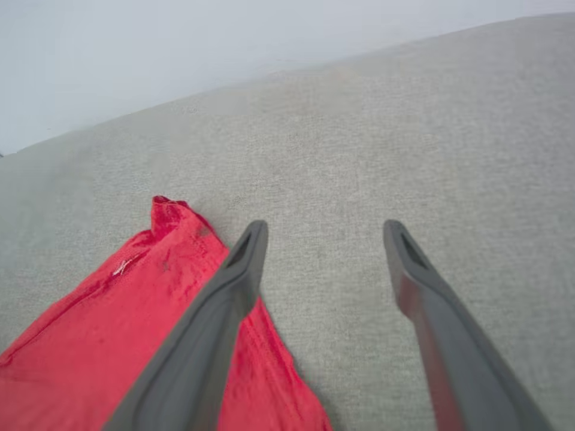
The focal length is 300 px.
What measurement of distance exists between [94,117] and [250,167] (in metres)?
0.653

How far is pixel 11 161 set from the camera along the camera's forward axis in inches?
21.79

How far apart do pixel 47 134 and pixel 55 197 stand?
0.580 metres

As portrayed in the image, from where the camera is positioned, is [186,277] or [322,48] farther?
[322,48]

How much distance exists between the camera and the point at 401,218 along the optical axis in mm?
195

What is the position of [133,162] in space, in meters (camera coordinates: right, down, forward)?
(-0.181, -0.063, 0.362)

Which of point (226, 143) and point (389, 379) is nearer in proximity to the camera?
point (389, 379)

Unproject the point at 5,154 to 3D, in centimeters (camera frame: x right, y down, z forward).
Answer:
(-82.2, -17.9, 90.1)

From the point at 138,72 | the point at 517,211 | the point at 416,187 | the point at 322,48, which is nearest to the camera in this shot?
the point at 517,211

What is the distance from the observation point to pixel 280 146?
0.283 m

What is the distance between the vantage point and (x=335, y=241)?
203 millimetres

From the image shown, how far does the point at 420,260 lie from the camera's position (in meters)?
0.084

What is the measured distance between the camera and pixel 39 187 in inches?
16.36

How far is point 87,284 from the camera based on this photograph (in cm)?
25.4

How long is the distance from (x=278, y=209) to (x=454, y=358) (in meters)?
0.187

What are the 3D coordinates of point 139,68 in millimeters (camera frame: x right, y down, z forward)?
(-299, -299, 615)

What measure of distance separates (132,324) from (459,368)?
0.748ft

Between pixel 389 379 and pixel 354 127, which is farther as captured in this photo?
pixel 354 127

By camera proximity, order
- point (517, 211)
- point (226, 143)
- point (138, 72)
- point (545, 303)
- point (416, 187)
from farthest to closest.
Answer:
point (138, 72) > point (226, 143) > point (416, 187) > point (517, 211) > point (545, 303)

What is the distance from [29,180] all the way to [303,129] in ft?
1.379

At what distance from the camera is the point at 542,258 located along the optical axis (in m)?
0.151

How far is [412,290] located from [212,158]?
269 mm

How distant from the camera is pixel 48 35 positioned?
22.96 inches
